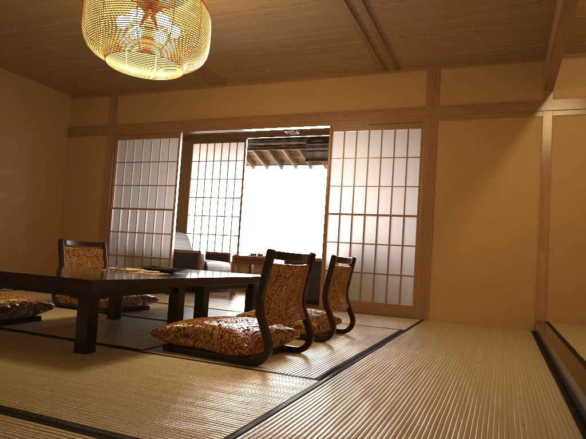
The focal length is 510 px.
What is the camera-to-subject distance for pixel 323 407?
176 centimetres

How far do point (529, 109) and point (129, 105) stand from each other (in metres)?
4.65

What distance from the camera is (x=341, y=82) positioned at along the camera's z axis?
5.38m

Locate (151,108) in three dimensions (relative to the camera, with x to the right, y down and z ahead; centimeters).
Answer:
(-176, -150, 632)

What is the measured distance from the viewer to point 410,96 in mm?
5085

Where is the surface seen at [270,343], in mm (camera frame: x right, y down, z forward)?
(-100, 517, 2306)

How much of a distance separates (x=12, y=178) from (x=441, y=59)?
16.5 ft

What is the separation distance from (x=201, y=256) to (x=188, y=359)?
3.96 m

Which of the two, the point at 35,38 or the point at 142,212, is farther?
the point at 142,212

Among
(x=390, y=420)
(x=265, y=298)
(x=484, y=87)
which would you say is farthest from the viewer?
(x=484, y=87)

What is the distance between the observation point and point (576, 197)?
446 cm

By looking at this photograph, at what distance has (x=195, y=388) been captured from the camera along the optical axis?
6.19 ft

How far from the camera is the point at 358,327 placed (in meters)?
3.95

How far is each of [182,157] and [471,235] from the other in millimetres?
4952

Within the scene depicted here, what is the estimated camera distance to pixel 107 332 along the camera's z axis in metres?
3.01

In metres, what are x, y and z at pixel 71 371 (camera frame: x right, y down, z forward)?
(-0.89, 0.57, 2.04)

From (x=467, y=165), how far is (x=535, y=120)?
2.30ft

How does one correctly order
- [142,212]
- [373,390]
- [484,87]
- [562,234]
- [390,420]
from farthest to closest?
[142,212] > [484,87] > [562,234] > [373,390] > [390,420]

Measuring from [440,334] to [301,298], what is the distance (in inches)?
63.7

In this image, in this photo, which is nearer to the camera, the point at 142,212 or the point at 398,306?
the point at 398,306

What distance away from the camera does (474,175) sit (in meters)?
4.80

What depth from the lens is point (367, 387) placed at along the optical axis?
6.79 ft

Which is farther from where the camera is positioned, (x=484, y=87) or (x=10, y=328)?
(x=484, y=87)
